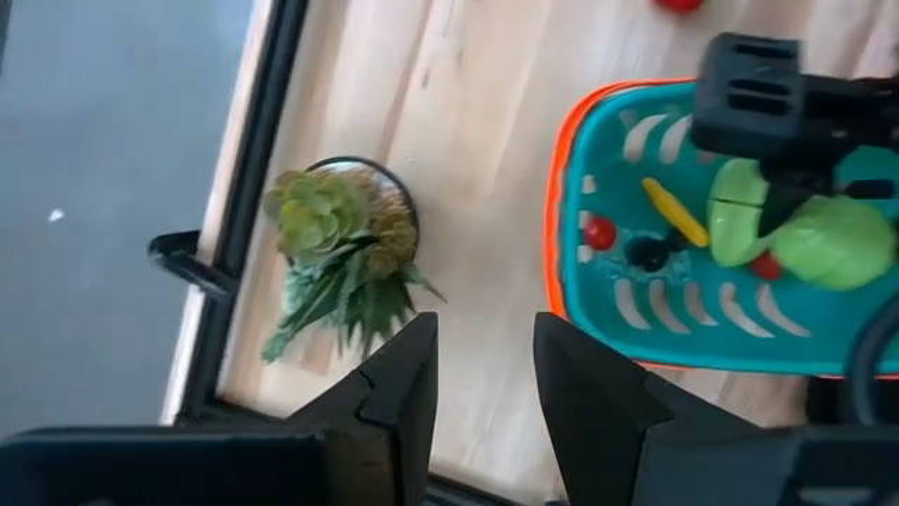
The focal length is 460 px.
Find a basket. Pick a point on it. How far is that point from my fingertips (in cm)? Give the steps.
Where the fingertips would meet: pixel (494, 336), depth ~ 11.0 cm
Basket: pixel (694, 315), depth ~ 33.8 cm
Ahead = object depth - fingertip depth = 33.8 - 11.0 = 22.8 cm
Right of the fingertips ~ 17.1 cm
Down from the fingertips ~ 2.5 cm
Straight-line distance = sqrt(ahead**2 + right**2 + down**2) = sqrt(22.8**2 + 17.1**2 + 2.5**2) = 28.6 cm
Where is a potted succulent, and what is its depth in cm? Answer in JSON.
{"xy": [339, 205], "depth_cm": 30.0}
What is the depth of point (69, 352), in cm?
139.0
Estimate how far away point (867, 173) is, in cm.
30.7
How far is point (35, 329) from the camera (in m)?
1.392
